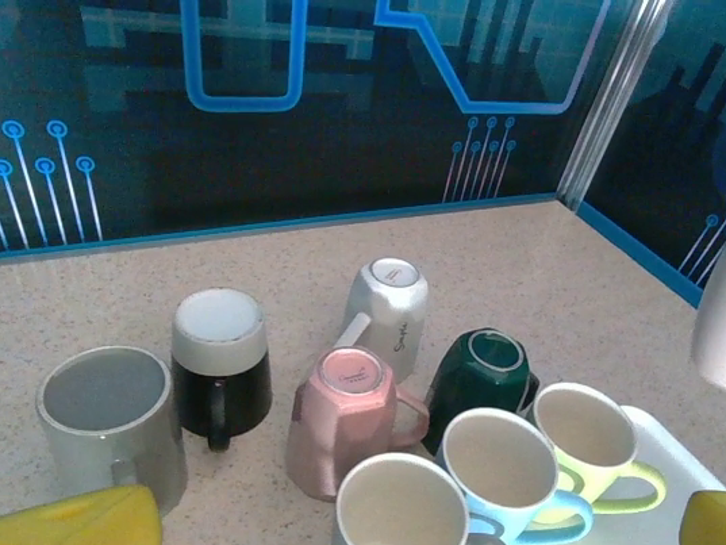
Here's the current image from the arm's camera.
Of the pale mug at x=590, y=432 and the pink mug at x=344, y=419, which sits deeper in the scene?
the pale mug
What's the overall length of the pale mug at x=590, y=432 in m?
approximately 0.116 m
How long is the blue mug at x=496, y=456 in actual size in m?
approximately 0.113 m
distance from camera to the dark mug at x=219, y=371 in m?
approximately 0.403 m
